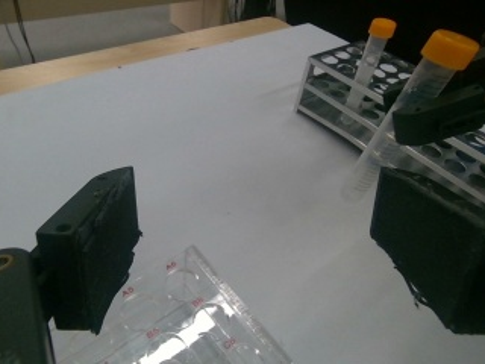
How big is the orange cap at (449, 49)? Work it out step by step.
Physical size ~ 2.1 cm
Endpoints: (429, 39), (471, 60)
Size in pixels = sqrt((471 - 429)**2 + (60 - 39)**2) = 47 px
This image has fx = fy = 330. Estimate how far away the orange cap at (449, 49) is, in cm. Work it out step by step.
Distance from the camera = focal length * physical size / size in pixels = 330 * 2.1 / 47 = 14.7 cm
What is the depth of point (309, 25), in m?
0.64
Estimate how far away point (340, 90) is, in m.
0.37
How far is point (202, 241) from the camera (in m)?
0.27
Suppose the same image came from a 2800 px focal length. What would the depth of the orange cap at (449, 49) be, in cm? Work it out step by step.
Distance from the camera = focal length * physical size / size in pixels = 2800 * 2.1 / 47 = 125.1 cm
